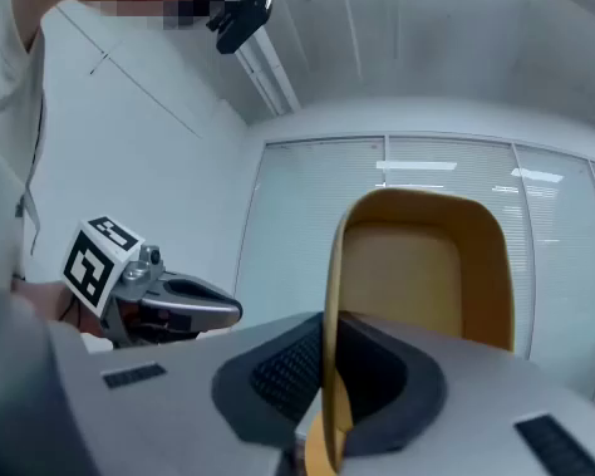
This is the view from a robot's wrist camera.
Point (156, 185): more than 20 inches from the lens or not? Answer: yes
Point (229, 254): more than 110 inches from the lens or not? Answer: no
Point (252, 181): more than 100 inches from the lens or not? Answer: no
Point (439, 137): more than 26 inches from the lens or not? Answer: yes
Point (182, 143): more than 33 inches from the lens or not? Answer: yes
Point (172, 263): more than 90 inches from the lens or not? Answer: no
